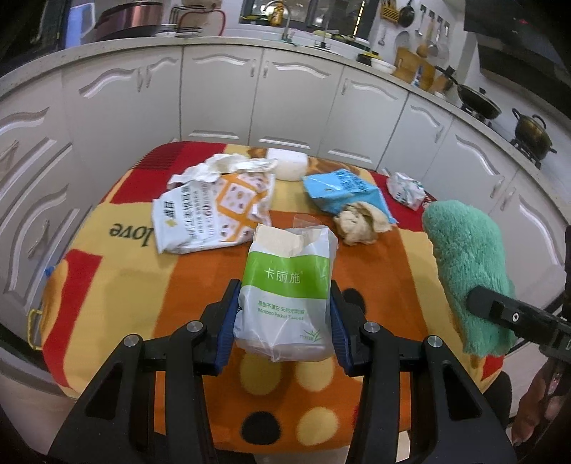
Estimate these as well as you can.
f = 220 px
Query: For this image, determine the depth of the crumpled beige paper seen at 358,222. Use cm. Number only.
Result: 21.5
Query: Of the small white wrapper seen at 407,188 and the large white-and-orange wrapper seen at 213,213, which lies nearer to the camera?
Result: large white-and-orange wrapper
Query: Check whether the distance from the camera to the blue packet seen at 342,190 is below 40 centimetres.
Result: Yes.
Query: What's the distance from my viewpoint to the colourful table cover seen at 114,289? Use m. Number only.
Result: 0.148
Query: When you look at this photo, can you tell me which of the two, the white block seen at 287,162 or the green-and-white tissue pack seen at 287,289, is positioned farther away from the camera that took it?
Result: white block
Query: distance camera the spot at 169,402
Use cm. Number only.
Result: 4.0
